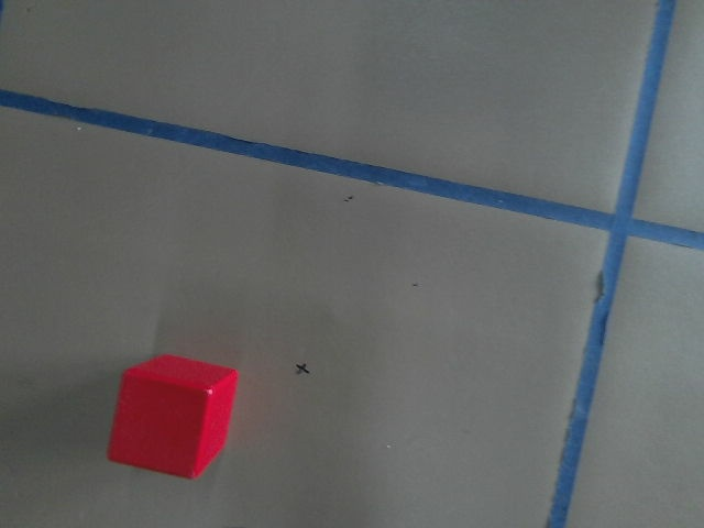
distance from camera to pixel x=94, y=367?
31.5 centimeters

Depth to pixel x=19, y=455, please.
31.8 centimeters

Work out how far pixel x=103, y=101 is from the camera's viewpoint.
31.3 centimeters

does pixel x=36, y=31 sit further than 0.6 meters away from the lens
no

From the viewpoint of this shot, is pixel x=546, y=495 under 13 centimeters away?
no

